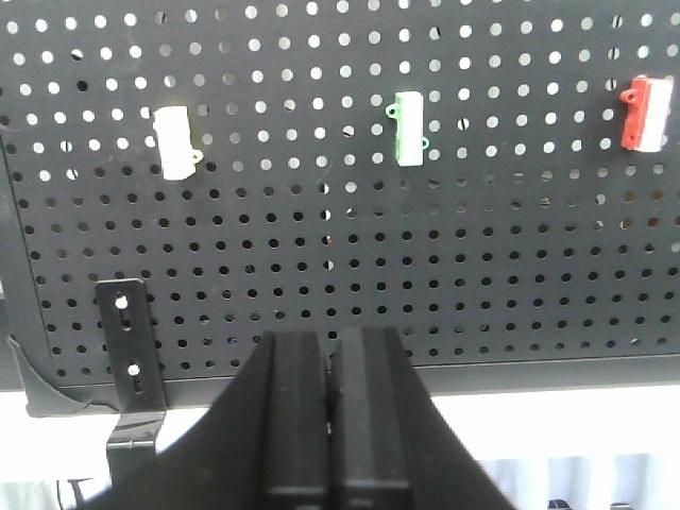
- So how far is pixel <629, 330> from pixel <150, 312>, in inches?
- Approx. 12.0 inches.
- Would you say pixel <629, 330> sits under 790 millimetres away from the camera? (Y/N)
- Y.
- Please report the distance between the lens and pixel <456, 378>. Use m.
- Approx. 0.347 metres.
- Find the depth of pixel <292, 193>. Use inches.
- Approx. 12.2 inches.
